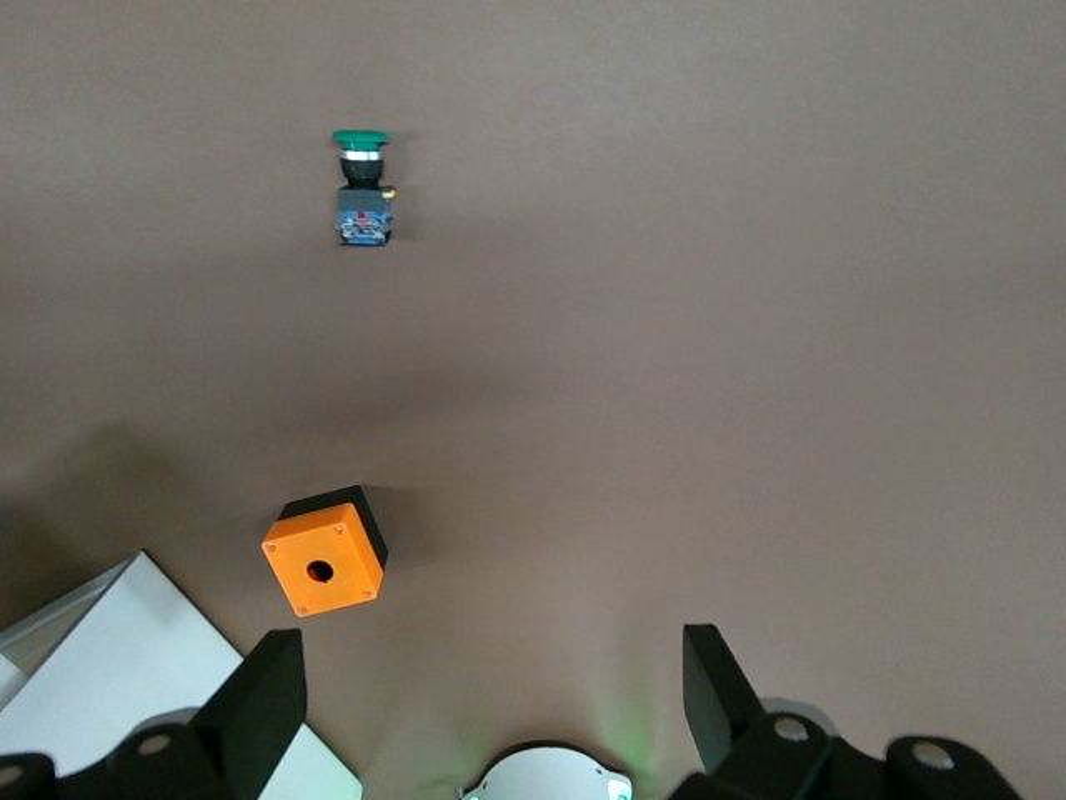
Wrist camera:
What gripper opening do I need for the orange box at (322,550) (millimeters)?
Answer: 87 millimetres.
What distance separates the green button at (363,189) from the camera (millimeters)?
Answer: 461 millimetres.
